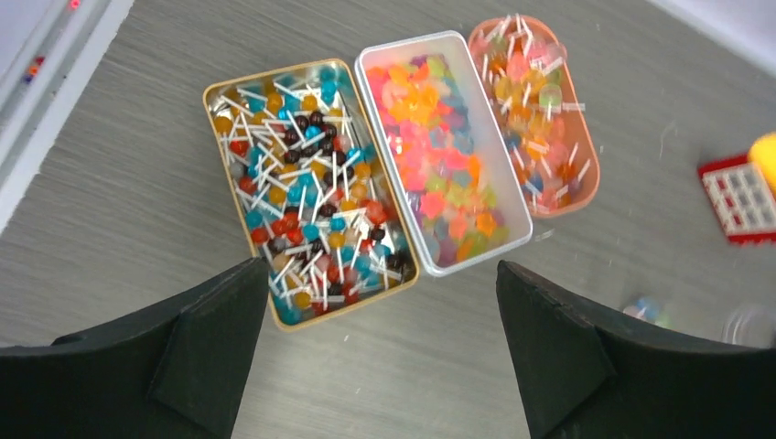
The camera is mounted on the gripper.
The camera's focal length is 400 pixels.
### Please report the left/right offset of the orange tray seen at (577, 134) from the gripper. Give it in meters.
Right 0.188 m

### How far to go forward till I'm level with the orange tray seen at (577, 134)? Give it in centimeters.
22.9 cm

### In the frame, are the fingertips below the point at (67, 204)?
Yes

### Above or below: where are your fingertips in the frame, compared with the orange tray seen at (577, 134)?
Below

